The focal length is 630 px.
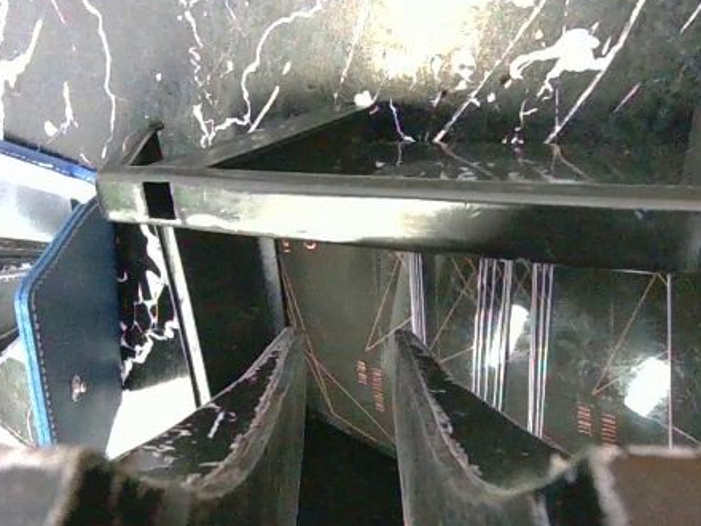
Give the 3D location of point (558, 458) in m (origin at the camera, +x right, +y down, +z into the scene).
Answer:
(0.025, 0.023, 0.074)

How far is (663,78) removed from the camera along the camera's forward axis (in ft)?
0.444

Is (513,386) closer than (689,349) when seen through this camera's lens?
No

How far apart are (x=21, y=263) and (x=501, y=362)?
0.167 meters

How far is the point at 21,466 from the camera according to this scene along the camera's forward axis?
0.034 m

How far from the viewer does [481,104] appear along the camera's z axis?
0.156m

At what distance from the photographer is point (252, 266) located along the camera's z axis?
185 mm

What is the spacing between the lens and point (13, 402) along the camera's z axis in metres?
0.335

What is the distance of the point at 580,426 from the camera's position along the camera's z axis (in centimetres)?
15.2

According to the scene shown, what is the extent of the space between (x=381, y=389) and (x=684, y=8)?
12.0 centimetres

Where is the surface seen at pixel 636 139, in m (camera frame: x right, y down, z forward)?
(0.066, -0.028, 0.142)

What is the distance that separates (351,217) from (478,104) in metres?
0.080

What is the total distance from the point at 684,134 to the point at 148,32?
6.22 inches

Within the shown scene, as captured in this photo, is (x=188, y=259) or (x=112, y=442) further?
(x=112, y=442)

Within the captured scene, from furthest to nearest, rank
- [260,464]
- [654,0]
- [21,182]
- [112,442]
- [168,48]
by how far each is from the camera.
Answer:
[112,442], [21,182], [168,48], [654,0], [260,464]

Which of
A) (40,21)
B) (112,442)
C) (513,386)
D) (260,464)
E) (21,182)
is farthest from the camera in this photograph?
(112,442)

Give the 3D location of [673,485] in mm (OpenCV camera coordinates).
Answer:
(17, 12, 33)

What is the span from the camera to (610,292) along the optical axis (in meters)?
0.136

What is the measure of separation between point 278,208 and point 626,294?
0.267 ft

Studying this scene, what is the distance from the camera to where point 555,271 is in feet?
0.462

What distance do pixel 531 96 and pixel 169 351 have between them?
17.4 centimetres

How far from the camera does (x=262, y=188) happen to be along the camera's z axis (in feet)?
0.324

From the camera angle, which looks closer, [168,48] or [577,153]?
[577,153]
